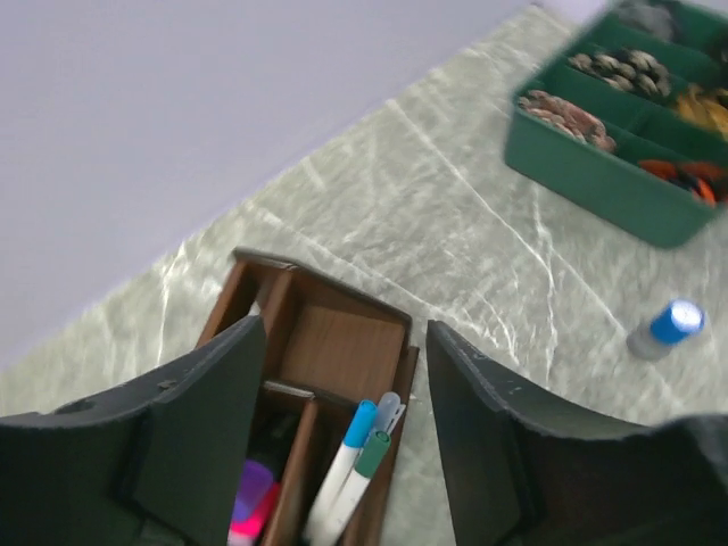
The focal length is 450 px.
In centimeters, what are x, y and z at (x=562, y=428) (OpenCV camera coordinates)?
(2.8, 2.1, 6.2)

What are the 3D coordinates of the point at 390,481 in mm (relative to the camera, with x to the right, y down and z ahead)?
(22, 162, 349)

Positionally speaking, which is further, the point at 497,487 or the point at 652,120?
the point at 652,120

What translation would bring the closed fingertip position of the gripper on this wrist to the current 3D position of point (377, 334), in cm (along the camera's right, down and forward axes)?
(1.7, 2.6, 18.0)

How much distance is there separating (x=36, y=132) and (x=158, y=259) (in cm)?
17.5

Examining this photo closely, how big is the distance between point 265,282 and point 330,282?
0.051 m

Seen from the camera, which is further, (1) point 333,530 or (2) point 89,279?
(2) point 89,279

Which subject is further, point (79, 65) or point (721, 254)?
point (721, 254)

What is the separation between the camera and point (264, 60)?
0.430 metres

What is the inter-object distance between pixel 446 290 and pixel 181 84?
308 millimetres

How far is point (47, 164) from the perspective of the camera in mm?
348

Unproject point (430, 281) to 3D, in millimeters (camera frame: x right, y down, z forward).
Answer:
(69, 6, 451)

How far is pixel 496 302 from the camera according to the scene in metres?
0.437

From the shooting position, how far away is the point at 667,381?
389 mm

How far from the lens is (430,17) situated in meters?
0.564

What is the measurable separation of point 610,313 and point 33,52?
514 mm

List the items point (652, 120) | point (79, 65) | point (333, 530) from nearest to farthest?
point (333, 530), point (79, 65), point (652, 120)

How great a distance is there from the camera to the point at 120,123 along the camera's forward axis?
369mm

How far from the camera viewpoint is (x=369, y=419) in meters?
0.275

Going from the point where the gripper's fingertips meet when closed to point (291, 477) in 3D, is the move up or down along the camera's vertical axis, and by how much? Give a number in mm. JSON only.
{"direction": "down", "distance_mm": 102}

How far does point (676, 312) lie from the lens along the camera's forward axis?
0.351 meters

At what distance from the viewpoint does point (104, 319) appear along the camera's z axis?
1.454 feet

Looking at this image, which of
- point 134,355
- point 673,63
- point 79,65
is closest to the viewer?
point 79,65

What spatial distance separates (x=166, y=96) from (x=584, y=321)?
43.2 centimetres

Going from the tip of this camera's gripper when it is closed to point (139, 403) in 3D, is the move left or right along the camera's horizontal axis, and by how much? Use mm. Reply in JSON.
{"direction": "left", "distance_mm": 33}

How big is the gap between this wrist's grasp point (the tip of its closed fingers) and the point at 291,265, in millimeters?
163

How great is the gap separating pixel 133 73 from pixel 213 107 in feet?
0.268
